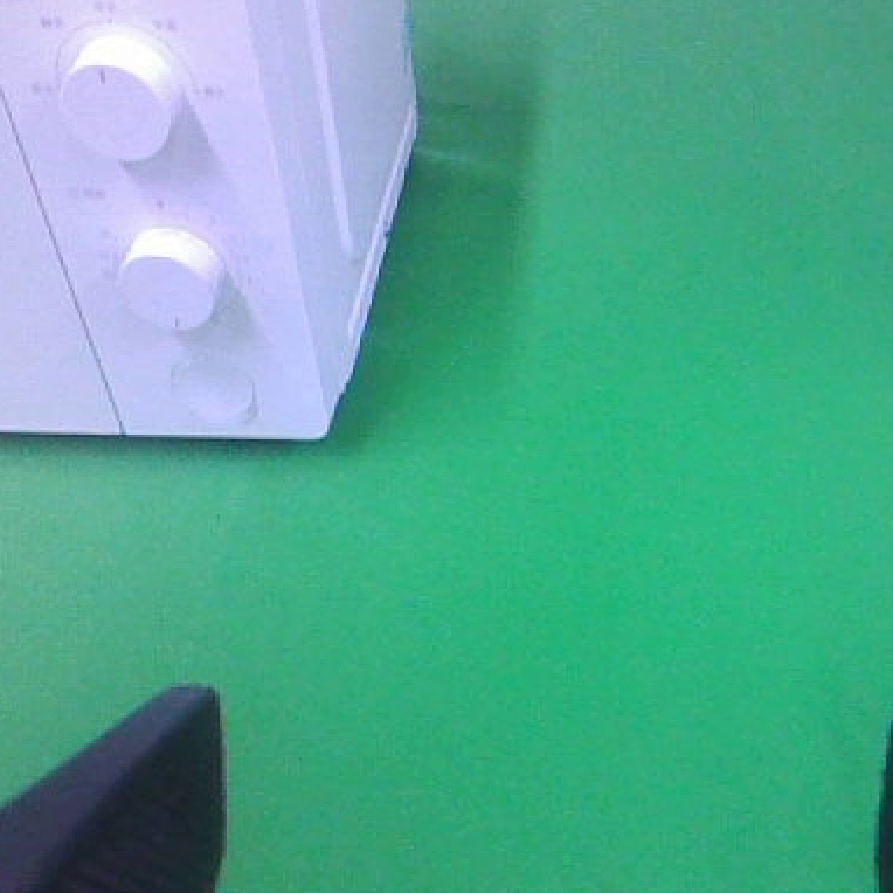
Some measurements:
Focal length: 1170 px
lateral and vertical fingertip move to the white box-shaped microwave oven (centimeters; positive means right and up) = [-16, +2]
claw tip to the round white button at (171, 274) distance (centimeters) = 36
the white box-shaped microwave oven depth along approach from the fingertips (centimeters) = 33
